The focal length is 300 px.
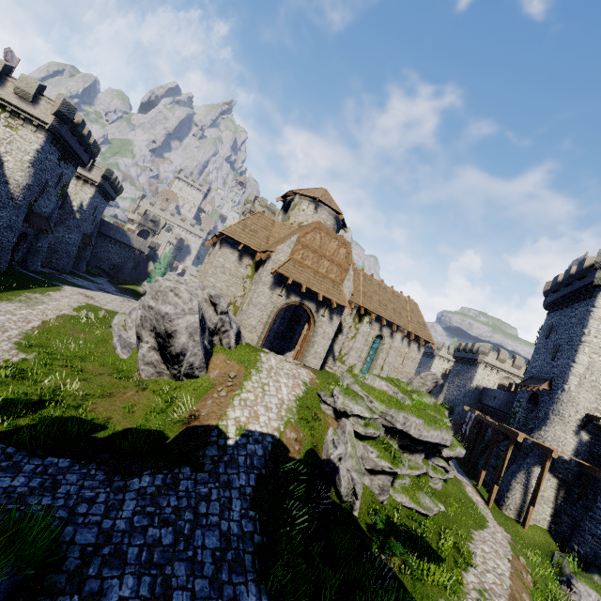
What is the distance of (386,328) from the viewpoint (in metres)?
26.9

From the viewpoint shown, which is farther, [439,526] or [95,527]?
[439,526]

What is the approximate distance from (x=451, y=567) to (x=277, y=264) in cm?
1652

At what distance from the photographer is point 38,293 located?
25.4 meters

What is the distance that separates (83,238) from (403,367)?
51.1 metres

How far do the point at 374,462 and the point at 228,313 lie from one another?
1049cm

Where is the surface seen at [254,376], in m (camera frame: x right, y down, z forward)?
(-2.30, 3.82, 15.17)

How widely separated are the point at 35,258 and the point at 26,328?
81.9ft

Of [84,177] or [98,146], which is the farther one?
[84,177]

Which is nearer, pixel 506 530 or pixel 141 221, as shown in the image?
pixel 506 530

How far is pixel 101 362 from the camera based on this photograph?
15.8 metres

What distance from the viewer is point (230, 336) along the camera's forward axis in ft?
54.1

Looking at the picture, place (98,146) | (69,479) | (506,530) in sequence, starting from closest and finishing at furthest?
1. (69,479)
2. (506,530)
3. (98,146)

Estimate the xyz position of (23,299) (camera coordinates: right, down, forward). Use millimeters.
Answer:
(-20359, -103, 22047)

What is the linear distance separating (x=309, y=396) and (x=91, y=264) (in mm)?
63286

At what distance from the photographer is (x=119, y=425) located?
11367mm

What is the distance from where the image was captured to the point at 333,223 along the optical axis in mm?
24406

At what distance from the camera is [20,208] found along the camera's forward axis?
27781mm

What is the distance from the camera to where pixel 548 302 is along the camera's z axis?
33250 mm

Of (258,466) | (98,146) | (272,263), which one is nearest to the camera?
(258,466)

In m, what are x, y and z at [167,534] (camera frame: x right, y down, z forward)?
(-3.17, 5.59, 7.17)

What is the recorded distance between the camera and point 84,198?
149 ft

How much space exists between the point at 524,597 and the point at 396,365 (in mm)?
16293
